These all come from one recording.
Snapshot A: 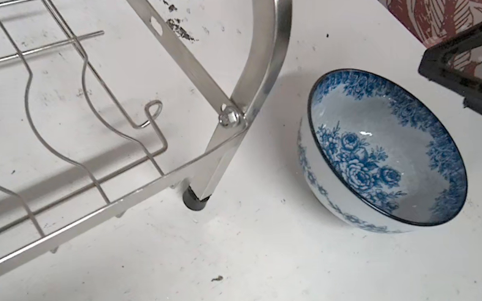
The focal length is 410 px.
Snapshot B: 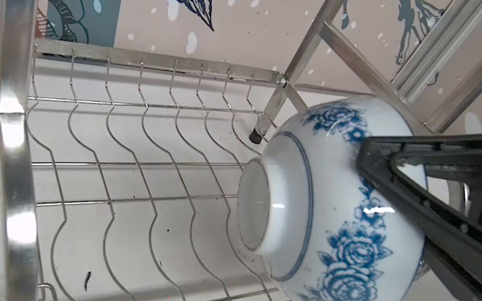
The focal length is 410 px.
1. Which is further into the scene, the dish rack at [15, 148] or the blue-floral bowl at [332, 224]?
The blue-floral bowl.
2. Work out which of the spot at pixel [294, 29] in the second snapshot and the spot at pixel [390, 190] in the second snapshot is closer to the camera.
The spot at pixel [390, 190] in the second snapshot.
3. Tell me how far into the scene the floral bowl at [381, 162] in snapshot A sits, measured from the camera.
34.1 cm.
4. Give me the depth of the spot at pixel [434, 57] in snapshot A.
27.4 cm.
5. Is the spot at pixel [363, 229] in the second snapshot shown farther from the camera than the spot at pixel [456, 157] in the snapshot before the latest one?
No.
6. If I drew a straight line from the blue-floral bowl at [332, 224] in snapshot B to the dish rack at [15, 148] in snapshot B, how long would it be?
13.9 cm.
